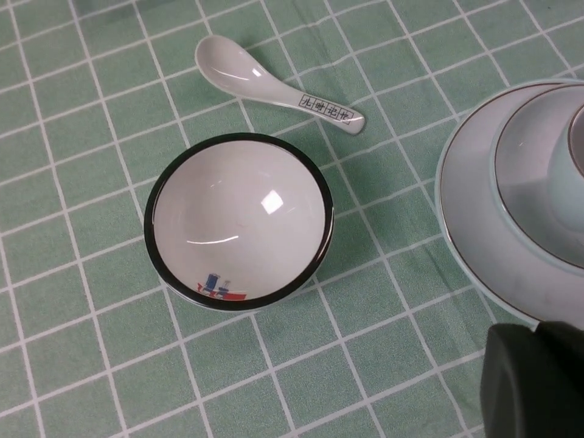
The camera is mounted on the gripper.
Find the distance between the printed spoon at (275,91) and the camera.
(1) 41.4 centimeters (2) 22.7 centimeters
(1) 41.4 centimeters
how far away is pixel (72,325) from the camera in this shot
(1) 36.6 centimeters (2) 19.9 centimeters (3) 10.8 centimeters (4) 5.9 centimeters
(1) 36.6 centimeters
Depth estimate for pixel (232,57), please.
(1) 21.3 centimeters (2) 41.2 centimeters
(2) 41.2 centimeters
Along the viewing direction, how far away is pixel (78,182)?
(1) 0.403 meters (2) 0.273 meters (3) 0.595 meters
(1) 0.403 meters
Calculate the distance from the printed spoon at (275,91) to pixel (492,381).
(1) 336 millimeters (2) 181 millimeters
(1) 336 millimeters
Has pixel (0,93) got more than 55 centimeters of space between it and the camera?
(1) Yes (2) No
(2) No
